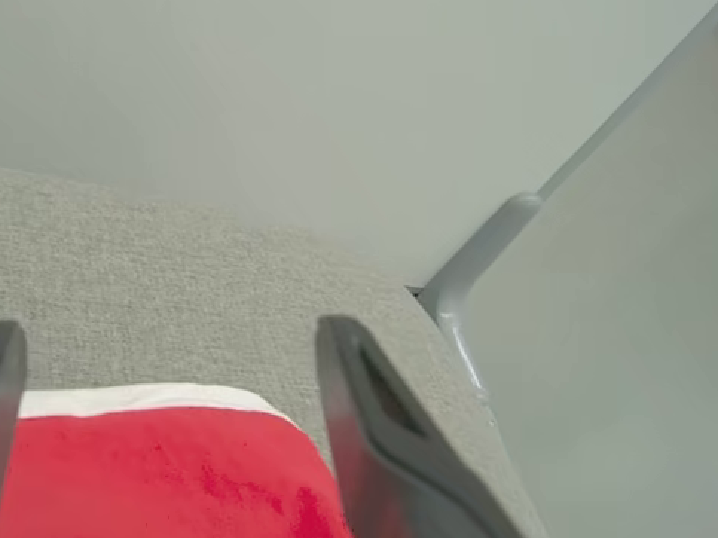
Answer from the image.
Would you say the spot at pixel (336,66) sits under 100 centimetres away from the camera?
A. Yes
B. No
A
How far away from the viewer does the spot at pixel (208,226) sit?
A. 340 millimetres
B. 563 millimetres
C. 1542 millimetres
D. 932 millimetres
A
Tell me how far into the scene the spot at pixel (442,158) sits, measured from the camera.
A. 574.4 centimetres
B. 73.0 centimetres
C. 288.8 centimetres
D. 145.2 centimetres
B
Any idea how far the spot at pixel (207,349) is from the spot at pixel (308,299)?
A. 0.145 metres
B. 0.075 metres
B
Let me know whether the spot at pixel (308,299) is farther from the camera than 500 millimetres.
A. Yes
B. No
B
